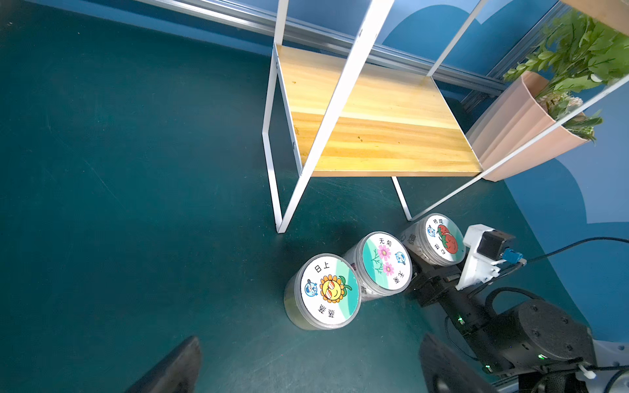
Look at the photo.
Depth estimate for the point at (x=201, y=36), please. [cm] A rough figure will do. 47 centimeters.
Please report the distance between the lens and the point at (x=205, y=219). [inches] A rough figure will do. 13 inches.
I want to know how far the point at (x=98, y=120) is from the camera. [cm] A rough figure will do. 34 centimeters.
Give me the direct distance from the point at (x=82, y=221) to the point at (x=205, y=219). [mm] 143 millimeters.
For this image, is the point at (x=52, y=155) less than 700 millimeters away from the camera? Yes.
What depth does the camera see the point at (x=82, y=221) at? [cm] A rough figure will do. 28 centimeters.
